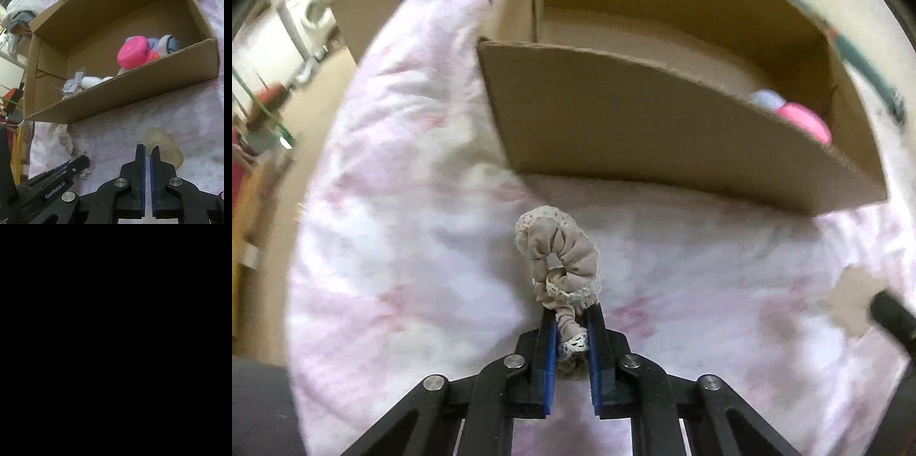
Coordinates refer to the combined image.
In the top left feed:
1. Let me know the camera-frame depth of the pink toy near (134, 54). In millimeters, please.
177 mm, roughly.
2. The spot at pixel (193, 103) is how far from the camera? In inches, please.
About 6.6 in.
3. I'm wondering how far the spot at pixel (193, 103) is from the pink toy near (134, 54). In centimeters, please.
About 8.7 cm apart.
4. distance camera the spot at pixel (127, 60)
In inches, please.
About 7.2 in.
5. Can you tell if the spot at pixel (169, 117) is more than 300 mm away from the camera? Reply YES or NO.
NO.
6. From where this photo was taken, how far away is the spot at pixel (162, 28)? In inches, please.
About 9.2 in.
